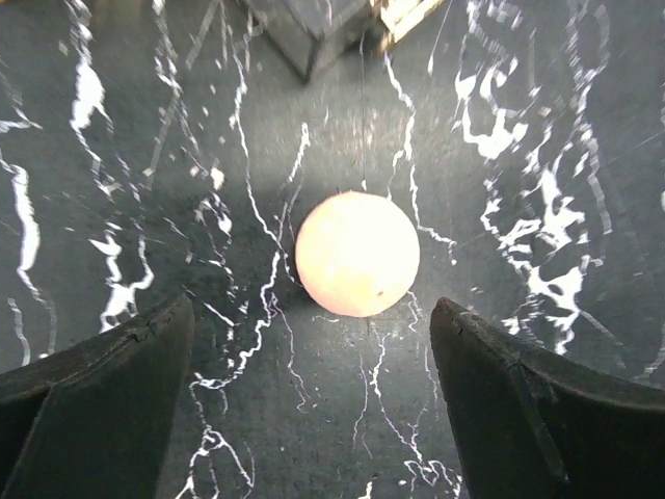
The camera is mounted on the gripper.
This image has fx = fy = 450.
[request] Range to the flat peach-pink round disc near x=356, y=253?
[reply] 20.6 centimetres
[request] Tell me whether the flat peach-pink round disc near x=356, y=253 is left or right of the end effector.
[reply] right
